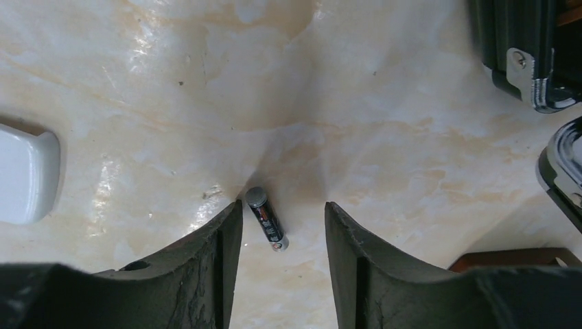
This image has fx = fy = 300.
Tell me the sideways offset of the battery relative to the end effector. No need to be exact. From here, 12 mm to the left.
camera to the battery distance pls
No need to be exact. About 146 mm from the camera.
